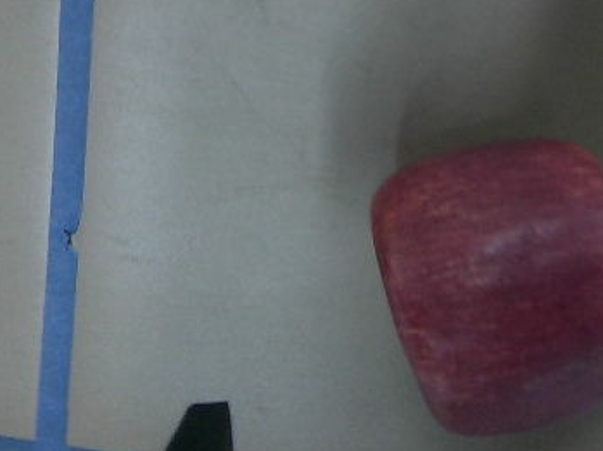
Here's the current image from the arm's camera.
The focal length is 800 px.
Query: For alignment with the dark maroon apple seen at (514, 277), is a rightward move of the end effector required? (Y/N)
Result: Y
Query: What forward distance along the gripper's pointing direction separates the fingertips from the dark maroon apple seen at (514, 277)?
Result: Looks like 0.039 metres.
